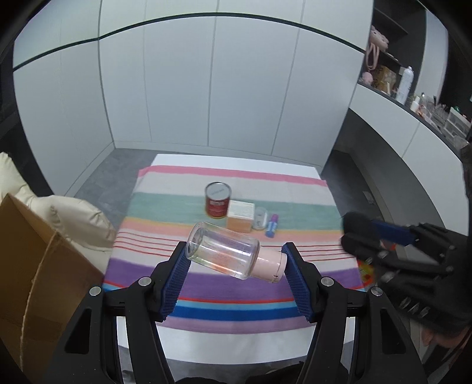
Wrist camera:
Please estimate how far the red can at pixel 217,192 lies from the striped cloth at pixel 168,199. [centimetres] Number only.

13.7

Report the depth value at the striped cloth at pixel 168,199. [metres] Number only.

0.425

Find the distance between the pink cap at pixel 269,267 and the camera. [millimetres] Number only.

98

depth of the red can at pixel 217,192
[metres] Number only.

0.378

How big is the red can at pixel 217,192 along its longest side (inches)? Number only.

3.1

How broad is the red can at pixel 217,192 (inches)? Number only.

1.9

